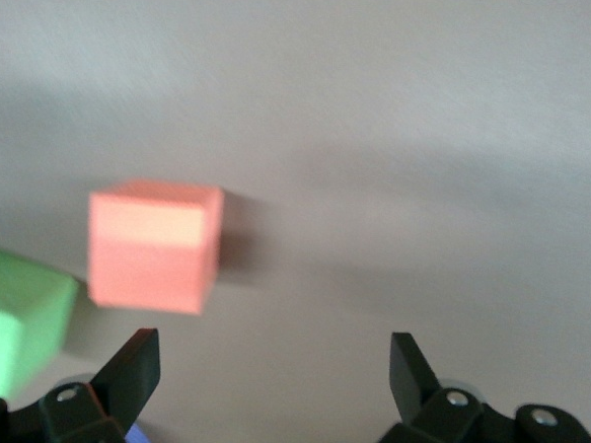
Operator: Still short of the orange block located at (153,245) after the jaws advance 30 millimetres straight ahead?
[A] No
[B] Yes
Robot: B
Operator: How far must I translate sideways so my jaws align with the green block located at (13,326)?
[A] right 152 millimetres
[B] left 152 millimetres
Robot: B
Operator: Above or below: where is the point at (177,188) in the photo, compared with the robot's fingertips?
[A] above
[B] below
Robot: A
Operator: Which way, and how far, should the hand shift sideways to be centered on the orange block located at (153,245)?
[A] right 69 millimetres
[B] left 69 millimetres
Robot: B
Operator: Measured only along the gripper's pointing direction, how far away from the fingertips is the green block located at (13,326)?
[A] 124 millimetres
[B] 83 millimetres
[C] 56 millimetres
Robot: C
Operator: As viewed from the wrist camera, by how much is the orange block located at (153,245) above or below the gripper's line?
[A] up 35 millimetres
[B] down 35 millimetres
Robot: A
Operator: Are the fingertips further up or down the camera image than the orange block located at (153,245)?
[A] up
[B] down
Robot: B
